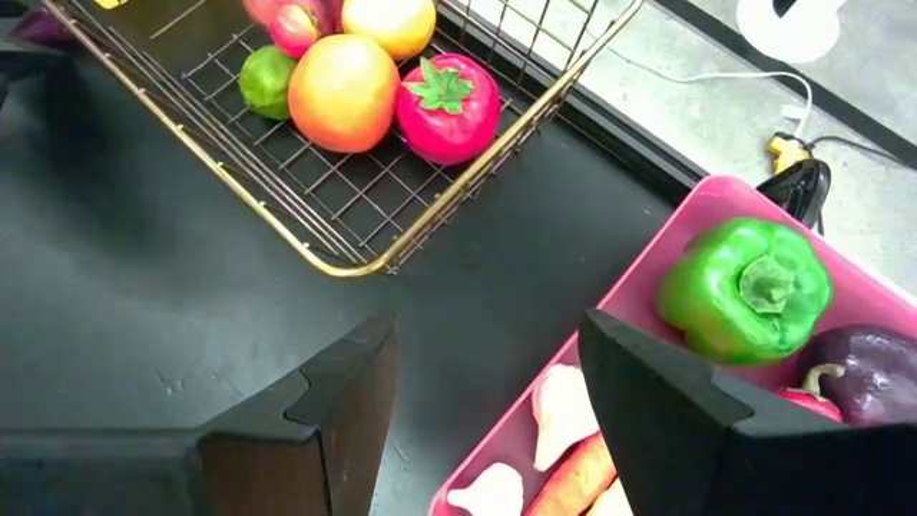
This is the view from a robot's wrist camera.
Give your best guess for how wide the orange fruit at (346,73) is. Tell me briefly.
About 2.6 inches.

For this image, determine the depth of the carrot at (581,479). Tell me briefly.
Approximately 10.1 inches.

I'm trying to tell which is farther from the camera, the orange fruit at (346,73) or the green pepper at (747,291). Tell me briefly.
I think the orange fruit.

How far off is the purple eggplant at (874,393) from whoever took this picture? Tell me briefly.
The purple eggplant at (874,393) sits about 9.4 inches away.

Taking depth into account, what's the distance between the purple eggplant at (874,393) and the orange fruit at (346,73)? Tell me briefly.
It comes to 13.4 inches.

